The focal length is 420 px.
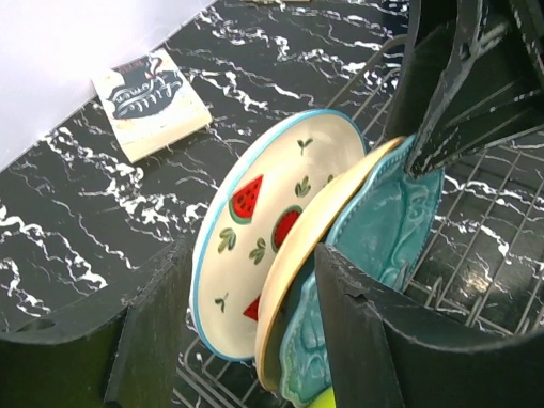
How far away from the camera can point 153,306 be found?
0.095m

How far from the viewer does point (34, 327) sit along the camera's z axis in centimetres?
7.2

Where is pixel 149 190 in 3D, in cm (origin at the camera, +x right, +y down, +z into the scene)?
(-15.8, -1.7, 53.0)

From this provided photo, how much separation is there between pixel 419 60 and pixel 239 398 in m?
0.306

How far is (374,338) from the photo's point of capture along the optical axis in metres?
0.081

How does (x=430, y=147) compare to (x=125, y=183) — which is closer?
(x=430, y=147)

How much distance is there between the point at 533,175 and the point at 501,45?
0.299m

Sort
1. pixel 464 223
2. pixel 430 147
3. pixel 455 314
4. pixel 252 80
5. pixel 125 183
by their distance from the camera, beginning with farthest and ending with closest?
pixel 252 80
pixel 125 183
pixel 464 223
pixel 455 314
pixel 430 147

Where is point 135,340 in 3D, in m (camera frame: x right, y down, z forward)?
(-0.027, 0.027, 0.081)

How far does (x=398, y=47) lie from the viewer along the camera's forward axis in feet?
2.001

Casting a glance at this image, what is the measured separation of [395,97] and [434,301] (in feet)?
0.688

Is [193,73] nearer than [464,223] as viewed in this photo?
No

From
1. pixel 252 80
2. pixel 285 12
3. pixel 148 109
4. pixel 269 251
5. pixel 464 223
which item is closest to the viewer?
pixel 269 251

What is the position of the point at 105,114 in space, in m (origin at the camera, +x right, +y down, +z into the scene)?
(-0.261, -0.140, 0.640)

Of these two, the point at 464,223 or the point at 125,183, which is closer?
the point at 464,223

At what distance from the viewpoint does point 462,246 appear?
414 mm

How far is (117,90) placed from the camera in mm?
624

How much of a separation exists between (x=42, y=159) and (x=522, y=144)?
2.087ft

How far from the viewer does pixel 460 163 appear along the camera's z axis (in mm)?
471

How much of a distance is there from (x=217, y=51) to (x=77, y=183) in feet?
1.021

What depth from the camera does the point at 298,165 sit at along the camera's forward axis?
311mm

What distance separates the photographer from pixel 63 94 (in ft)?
2.084

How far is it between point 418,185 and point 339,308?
22.5 cm
